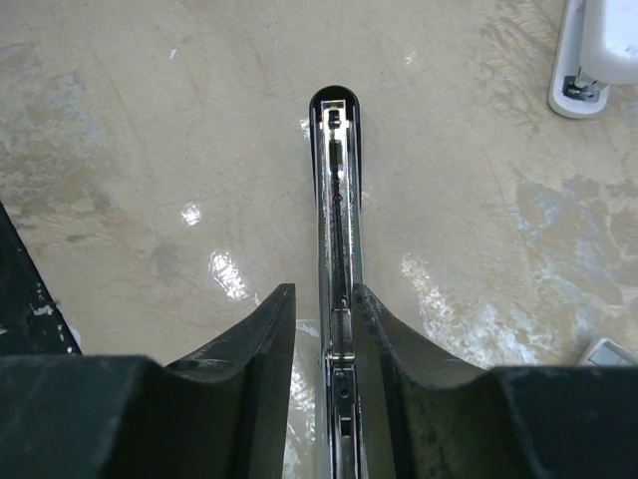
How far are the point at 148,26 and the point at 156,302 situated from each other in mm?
180

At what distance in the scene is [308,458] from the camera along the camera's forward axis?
0.209m

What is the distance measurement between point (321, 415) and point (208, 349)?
0.147 meters

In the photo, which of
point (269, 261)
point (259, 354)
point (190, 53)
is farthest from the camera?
point (190, 53)

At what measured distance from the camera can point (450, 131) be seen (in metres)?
0.229

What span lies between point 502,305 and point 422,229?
0.060m

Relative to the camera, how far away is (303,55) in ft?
0.799

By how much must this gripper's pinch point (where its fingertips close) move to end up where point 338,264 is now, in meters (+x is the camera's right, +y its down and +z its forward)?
(0.007, -0.008, 0.048)

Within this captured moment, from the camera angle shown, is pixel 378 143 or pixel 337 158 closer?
pixel 337 158

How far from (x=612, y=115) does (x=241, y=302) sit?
0.784 feet

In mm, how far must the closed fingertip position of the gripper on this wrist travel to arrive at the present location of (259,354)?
70

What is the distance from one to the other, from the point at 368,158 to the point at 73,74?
20.2 cm

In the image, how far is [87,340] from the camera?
22.8cm

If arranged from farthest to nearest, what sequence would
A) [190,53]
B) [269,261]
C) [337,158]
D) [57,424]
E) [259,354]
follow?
[190,53]
[269,261]
[337,158]
[259,354]
[57,424]

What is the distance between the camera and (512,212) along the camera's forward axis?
220mm

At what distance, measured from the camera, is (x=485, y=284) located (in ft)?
0.706

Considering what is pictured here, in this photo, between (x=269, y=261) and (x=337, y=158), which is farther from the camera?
(x=269, y=261)

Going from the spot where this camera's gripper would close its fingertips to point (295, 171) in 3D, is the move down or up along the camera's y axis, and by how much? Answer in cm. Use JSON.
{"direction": "up", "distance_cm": 6.2}

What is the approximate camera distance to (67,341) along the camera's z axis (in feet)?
0.742

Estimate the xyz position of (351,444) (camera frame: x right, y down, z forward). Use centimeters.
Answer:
(1.2, 9.5, 18.6)

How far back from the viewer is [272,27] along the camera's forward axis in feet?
0.813

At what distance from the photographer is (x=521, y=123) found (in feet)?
0.744

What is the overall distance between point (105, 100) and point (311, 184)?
147 millimetres

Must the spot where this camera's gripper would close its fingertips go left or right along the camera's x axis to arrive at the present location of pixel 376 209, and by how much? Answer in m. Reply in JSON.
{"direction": "right", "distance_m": 0.030}

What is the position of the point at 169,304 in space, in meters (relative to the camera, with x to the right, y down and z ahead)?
(-0.091, 0.034, 0.227)

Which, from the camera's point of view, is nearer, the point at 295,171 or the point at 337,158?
the point at 337,158

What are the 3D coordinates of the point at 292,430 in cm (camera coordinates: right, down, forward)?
(-1.9, 10.0, 21.2)
